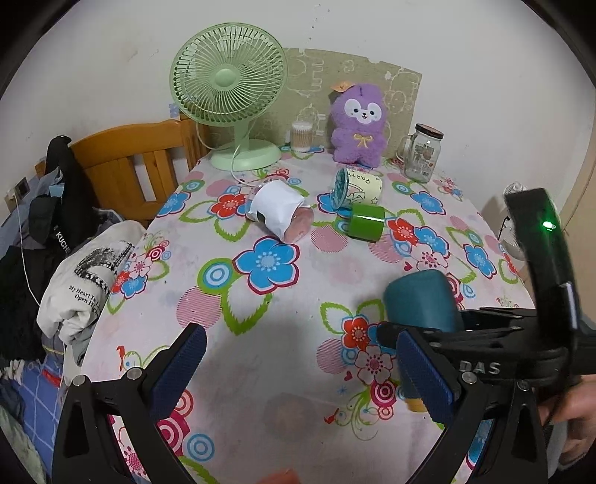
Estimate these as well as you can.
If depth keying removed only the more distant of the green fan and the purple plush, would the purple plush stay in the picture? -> No
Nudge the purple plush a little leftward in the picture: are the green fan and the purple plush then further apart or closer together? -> Closer together
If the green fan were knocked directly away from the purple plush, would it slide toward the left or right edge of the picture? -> Left
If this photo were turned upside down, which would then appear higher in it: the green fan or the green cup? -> The green cup
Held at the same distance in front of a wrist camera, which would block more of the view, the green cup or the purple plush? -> The purple plush
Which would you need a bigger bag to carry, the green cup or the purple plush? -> The purple plush
